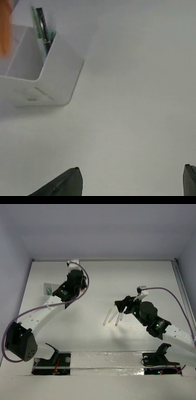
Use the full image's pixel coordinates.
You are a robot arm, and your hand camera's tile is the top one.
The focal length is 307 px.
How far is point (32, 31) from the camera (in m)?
0.472
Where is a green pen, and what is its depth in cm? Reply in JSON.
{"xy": [41, 24], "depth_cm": 44.1}
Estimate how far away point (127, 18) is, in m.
0.510
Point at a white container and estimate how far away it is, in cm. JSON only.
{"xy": [49, 78], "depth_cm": 44.8}
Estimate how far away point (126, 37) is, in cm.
49.0
